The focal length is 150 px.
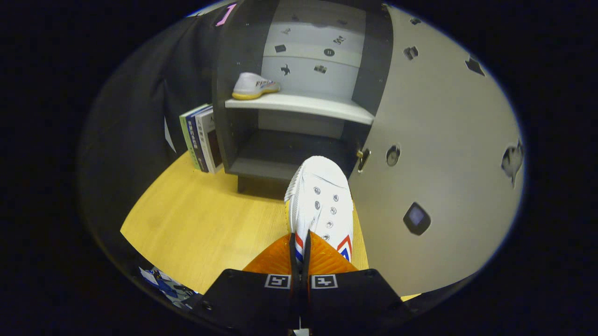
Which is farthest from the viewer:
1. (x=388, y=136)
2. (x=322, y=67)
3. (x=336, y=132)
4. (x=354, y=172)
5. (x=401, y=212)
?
(x=336, y=132)

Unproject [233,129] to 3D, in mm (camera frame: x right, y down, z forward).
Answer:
(-187, -136, 362)

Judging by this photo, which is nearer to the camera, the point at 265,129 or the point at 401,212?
the point at 401,212

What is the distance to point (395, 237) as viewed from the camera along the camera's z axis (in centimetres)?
17.5

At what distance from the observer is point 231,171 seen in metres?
0.395

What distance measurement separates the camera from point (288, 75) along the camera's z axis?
440 millimetres

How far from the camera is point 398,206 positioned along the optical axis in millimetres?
183

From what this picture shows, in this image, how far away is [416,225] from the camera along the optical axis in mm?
137

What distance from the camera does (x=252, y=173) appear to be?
39.7 cm

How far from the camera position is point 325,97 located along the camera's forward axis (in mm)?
415

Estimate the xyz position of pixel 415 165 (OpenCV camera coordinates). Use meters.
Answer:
(0.145, -0.012, 0.161)

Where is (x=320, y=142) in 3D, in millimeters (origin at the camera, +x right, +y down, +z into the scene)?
(64, -137, 557)

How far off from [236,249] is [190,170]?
45.3 cm

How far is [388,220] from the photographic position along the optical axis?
20.1 centimetres

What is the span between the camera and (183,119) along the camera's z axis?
365 mm

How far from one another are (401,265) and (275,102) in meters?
0.403

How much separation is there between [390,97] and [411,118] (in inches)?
3.41

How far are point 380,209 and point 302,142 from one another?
15.57 inches

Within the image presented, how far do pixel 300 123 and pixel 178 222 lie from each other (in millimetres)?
605

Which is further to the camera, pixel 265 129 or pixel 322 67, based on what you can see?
pixel 265 129

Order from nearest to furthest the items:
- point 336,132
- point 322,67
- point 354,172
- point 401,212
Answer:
point 401,212 < point 354,172 < point 322,67 < point 336,132

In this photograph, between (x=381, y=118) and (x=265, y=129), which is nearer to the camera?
(x=381, y=118)

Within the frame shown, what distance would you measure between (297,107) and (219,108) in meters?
0.173
